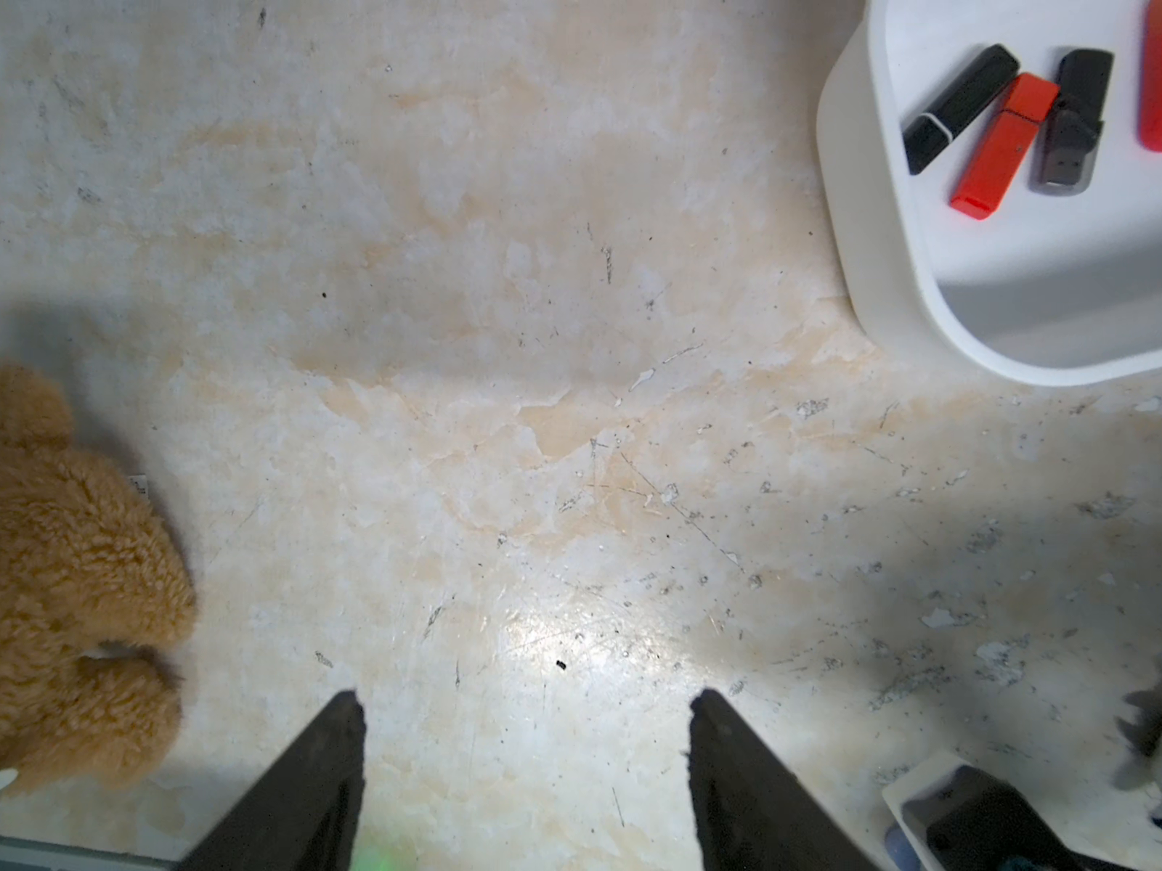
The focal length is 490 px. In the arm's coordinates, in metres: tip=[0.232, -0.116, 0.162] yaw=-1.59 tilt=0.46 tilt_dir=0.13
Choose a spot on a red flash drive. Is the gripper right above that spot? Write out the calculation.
Red flash drive: pixel (985, 183)
Where the gripper would land: (566, 537)
Error right in the image ≈ 0.185 m
Error up in the image ≈ 0.152 m
Image right, in the arm's axes = (cos(yaw), sin(yaw)) = (cos(-1.59), sin(-1.59)) = (-0.019, -1.000)
Image up, in the arm's axes = (-sin(yaw), cos(yaw)) = (1.000, -0.019)
Move = error right × image right + error up × image up = 0.185 × (-0.019, -1.000) + 0.152 × (1.000, -0.019) = (0.148, -0.188) m
New position = tip + move = (0.232, -0.116) + (0.148, -0.188) = (0.380, -0.304) m
Distance to move = √(0.148² + (-0.188)²) = 0.239 m
Lined up (within 0.02 m)? 0.239 ≥ 0.02, so no
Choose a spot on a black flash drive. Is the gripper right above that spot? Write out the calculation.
Black flash drive: pixel (1073, 125)
Where the gripper would land: (566, 537)
Error right in the image ≈ 0.219 m
Error up in the image ≈ 0.173 m
Image right, in the arm's axes = (cos(yaw), sin(yaw)) = (cos(-1.59), sin(-1.59)) = (-0.019, -1.000)
Image up, in the arm's axes = (-sin(yaw), cos(yaw)) = (1.000, -0.019)
Move = error right × image right + error up × image up = 0.219 × (-0.019, -1.000) + 0.173 × (1.000, -0.019) = (0.169, -0.222) m
New position = tip + move = (0.232, -0.116) + (0.169, -0.222) = (0.401, -0.338) m
Distance to move = √(0.169² + (-0.222)²) = 0.279 m
Lined up (within 0.02 m)? 0.279 ≥ 0.02, so no
